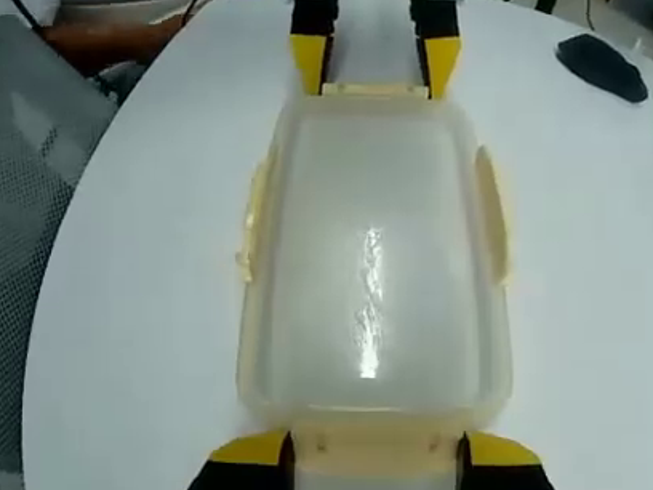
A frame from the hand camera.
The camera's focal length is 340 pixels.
Input: Relative to the camera, is the end latch near (375,444) farther off than the spot at pixel (253,120)? Reply YES or NO.
Output: NO
Input: What's the z-distance of the spot at pixel (440,234) from the camera? A rough figure will do.
Output: 15 centimeters
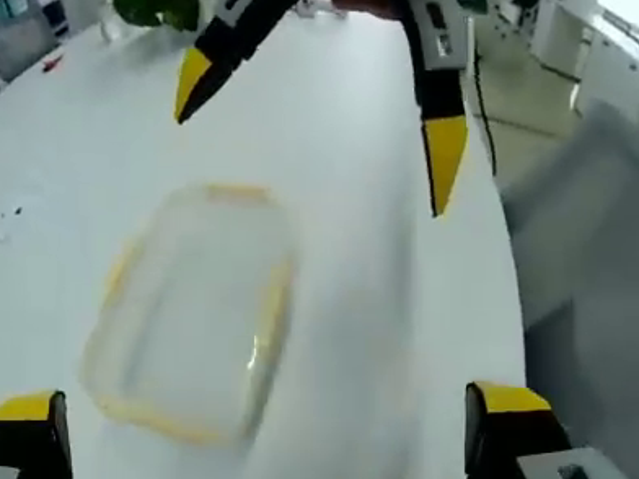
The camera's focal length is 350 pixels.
Input: Relative to the camera, is the white table near (357,232) farther off than the spot at pixel (308,114)? Reply YES or NO.
Output: NO
Input: What's the z-distance of the spot at pixel (261,204) from the camera? A rough figure will do.
Output: 35 centimeters
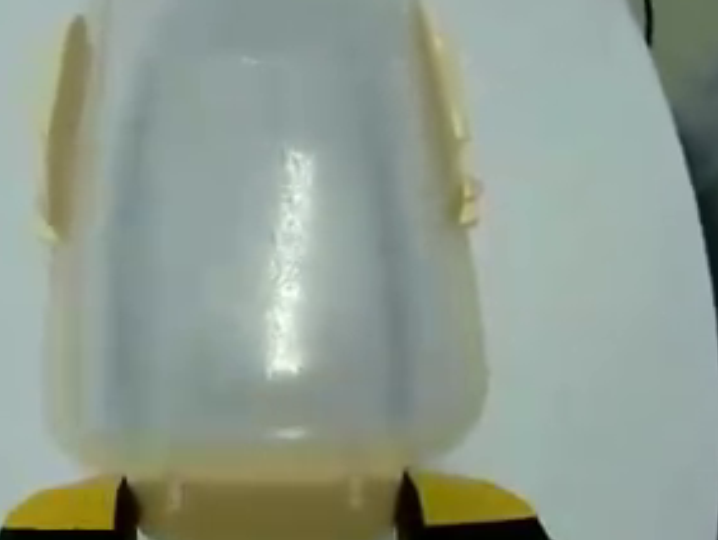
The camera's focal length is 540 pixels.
Input: Relative to the camera, is the spot at pixel (653,138) farther off than the spot at pixel (638,399)? Reply YES or NO.
Output: YES
Input: What's the z-distance of the container near (265,226) from the camera? A rough figure will do.
Output: 19 centimeters
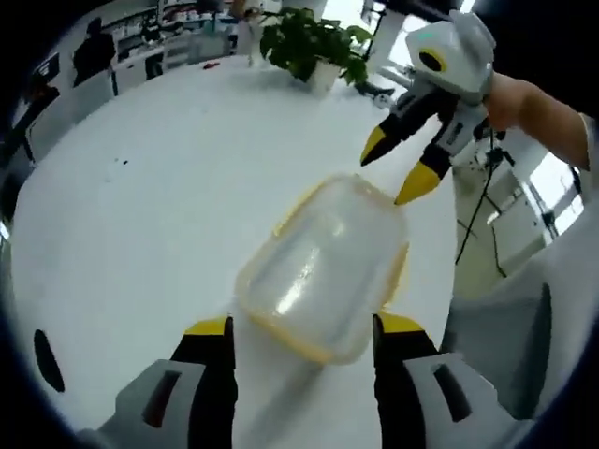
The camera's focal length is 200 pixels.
Input: Relative to the camera, is the spot at pixel (427,198) farther off than the white table near (140,187)? Reply YES or NO.
Output: YES
Input: What's the z-distance of the spot at pixel (309,89) from the camera? A rough figure will do.
Output: 54 centimeters
